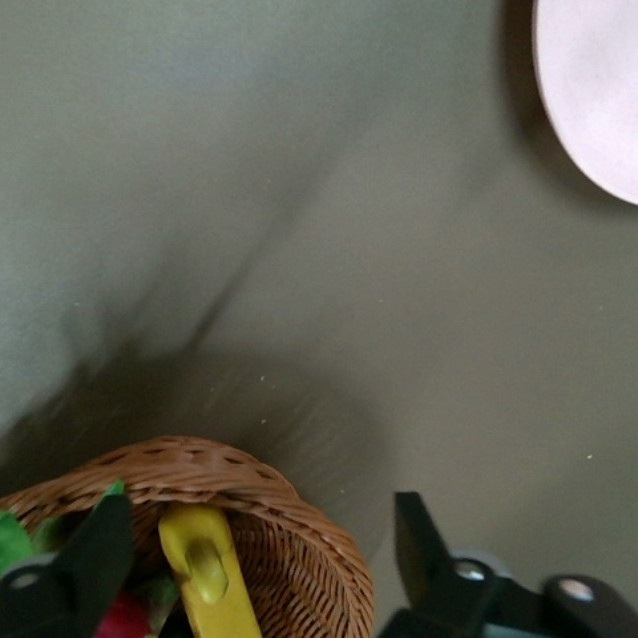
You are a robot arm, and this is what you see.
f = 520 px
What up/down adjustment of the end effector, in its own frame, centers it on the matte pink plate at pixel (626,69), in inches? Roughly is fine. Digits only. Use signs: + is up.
7
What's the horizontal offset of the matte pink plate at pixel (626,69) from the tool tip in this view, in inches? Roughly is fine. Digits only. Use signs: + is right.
7
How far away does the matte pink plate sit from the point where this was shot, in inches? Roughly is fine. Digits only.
10
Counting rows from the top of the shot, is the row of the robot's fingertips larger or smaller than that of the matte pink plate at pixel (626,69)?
larger
